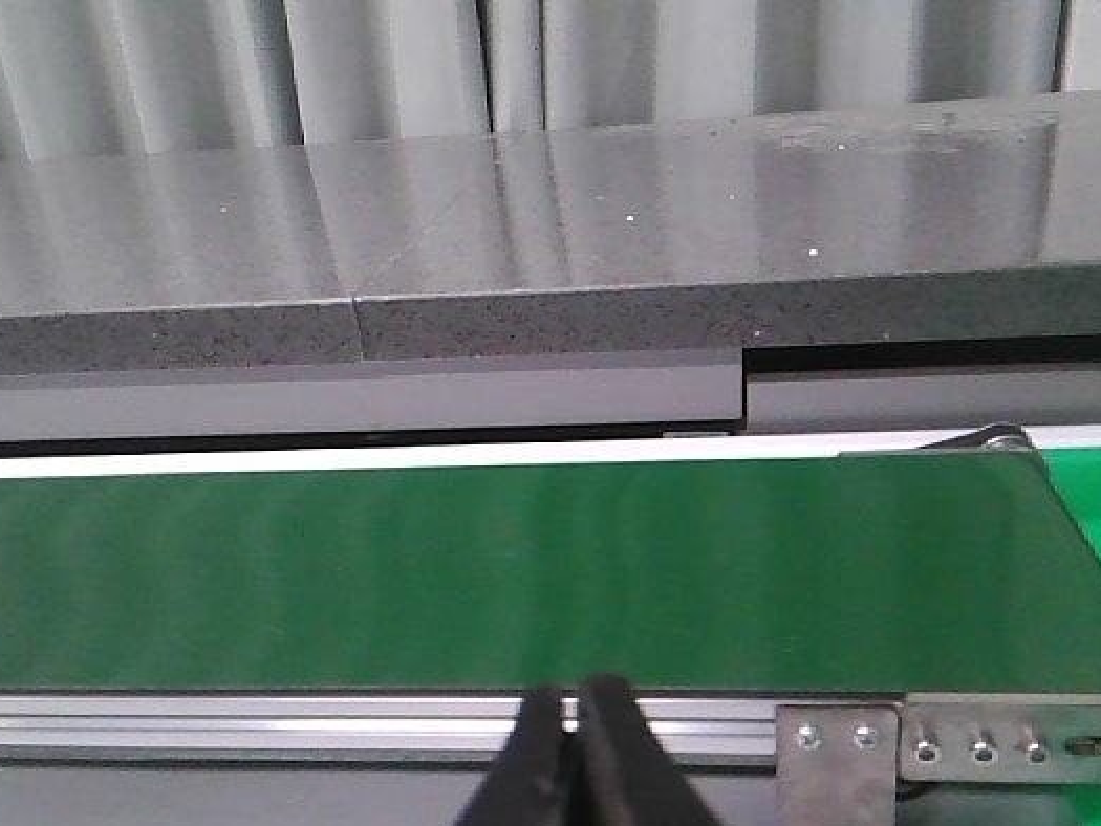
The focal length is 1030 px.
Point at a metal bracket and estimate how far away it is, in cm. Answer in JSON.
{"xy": [835, 749], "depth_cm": 29.4}
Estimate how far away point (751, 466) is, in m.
0.417
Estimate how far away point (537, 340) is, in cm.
58.9
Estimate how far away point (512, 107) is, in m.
1.131
